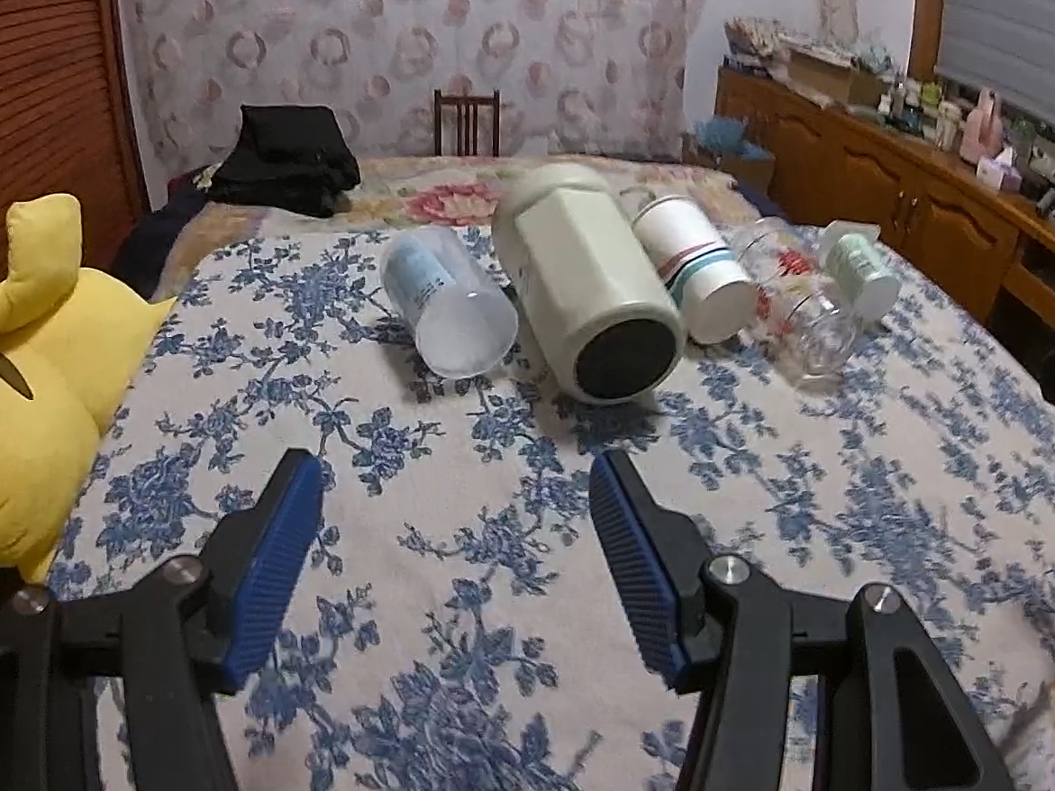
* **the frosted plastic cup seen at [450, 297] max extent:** 9.6 cm
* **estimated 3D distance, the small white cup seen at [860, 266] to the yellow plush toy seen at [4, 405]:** 75.1 cm
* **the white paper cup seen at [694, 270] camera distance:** 31.2 cm
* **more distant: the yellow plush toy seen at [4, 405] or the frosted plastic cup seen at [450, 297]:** The yellow plush toy
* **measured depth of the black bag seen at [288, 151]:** 115.5 cm
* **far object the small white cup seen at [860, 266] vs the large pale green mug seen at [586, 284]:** The small white cup
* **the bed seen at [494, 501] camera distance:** 23.2 cm
